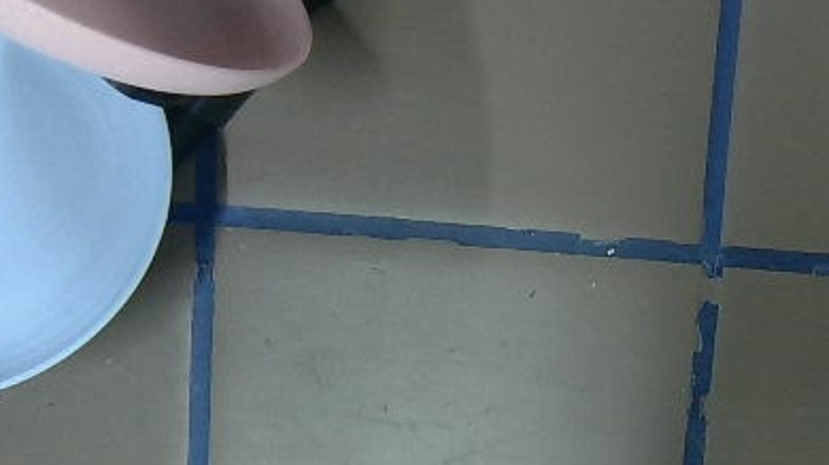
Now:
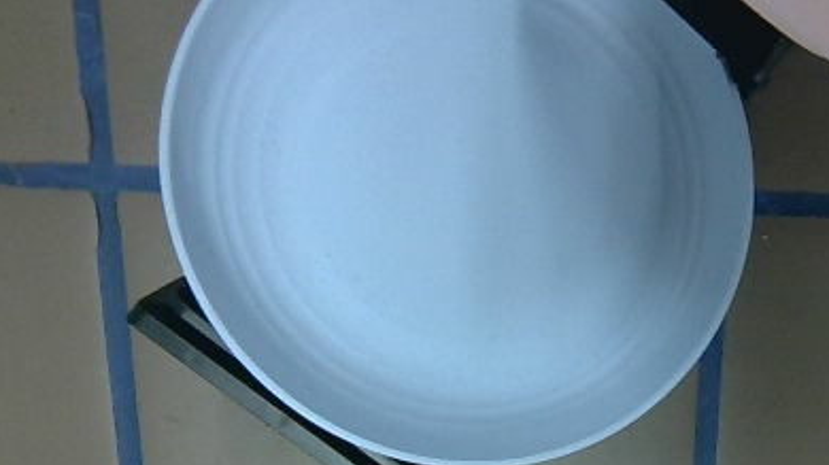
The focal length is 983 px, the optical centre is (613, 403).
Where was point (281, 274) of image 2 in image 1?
out of view
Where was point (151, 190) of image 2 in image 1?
out of view
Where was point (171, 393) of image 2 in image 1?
out of view
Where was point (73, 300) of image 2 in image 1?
out of view
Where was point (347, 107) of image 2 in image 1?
out of view
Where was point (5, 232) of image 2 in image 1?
out of view
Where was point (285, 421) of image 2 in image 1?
out of view
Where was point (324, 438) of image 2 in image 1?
out of view
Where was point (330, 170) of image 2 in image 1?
out of view
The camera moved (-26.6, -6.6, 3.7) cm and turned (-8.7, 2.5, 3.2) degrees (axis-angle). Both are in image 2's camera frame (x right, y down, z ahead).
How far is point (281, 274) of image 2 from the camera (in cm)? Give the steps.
Match in image 1: out of view, so can't triangulate
Depth ≈ 35.3 cm
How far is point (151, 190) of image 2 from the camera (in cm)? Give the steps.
Match in image 1: out of view, so can't triangulate
Depth ≈ 38.4 cm
